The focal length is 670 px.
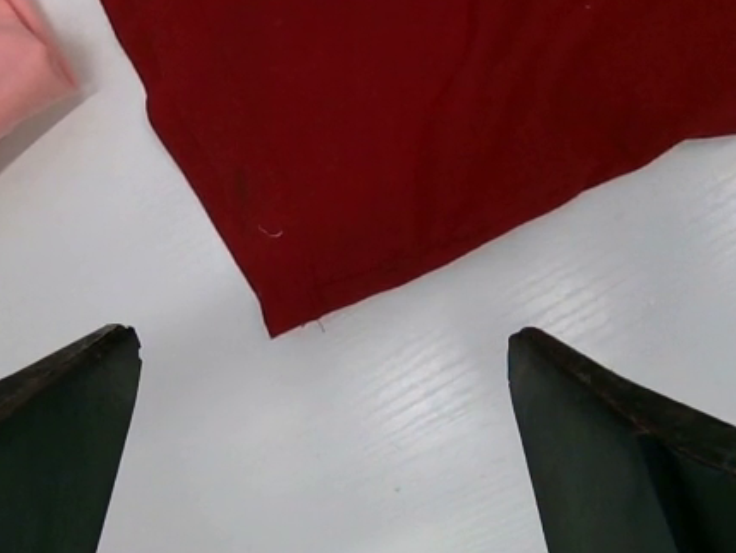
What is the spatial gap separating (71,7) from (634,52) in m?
0.213

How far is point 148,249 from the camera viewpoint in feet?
0.905

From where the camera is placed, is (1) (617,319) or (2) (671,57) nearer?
(2) (671,57)

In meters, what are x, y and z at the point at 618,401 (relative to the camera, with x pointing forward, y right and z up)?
(0.098, 0.036, -0.018)

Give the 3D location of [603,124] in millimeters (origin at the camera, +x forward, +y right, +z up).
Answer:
(236, 83, 54)

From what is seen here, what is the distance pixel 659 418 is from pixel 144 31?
0.234 m

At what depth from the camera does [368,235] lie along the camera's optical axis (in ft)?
0.849

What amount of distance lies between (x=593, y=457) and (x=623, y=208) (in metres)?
0.163

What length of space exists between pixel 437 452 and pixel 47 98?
0.679 ft

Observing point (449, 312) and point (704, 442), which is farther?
point (449, 312)

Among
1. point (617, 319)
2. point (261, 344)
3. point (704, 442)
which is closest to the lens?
point (704, 442)

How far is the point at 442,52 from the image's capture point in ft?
0.783

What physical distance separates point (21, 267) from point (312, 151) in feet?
0.464

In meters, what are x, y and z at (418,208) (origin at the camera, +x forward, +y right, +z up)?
(0.253, 0.019, 0.026)

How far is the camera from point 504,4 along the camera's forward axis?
23.2 centimetres

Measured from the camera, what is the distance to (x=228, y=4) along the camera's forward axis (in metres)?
0.246

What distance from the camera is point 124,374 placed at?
138 mm

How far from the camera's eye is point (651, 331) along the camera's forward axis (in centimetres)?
25.2

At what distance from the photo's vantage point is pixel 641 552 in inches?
3.36

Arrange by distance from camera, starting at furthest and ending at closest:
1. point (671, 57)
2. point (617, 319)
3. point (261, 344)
point (261, 344) > point (617, 319) > point (671, 57)

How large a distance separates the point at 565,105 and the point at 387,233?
79 mm

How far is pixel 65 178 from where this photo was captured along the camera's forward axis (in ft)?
0.902
